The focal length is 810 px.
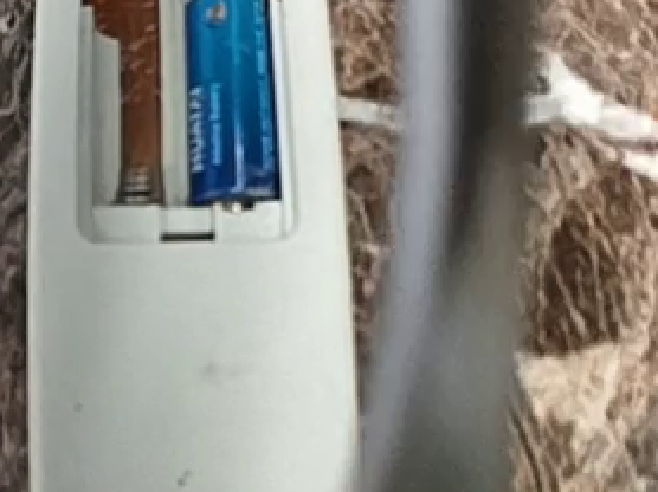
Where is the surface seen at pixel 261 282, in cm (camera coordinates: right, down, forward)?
(-0.7, 0.4, 8.6)

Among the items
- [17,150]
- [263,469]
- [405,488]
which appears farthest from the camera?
[17,150]

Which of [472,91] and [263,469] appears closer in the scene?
[263,469]

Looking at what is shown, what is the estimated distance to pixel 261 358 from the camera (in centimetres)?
8.5

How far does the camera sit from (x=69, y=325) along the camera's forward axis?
0.269 ft

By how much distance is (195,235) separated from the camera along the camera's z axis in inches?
3.42

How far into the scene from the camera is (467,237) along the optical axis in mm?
111

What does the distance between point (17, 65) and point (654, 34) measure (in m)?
0.104

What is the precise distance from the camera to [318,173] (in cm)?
9.0

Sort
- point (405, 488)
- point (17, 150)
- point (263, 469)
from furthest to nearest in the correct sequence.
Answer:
point (17, 150) → point (405, 488) → point (263, 469)

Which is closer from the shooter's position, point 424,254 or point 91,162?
point 91,162

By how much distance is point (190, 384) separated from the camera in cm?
8.3

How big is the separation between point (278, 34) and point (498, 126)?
3.7 centimetres

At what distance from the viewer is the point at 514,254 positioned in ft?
0.361

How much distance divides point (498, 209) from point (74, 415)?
63mm

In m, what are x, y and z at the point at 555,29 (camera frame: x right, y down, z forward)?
(0.035, -0.032, 0.117)

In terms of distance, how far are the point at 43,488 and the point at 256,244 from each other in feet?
0.113

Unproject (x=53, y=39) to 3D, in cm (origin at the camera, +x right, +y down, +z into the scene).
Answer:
(-3.2, -2.5, 8.9)

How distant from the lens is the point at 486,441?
10.4cm

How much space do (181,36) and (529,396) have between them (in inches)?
2.51

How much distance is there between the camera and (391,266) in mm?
112

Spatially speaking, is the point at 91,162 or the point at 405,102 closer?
the point at 91,162
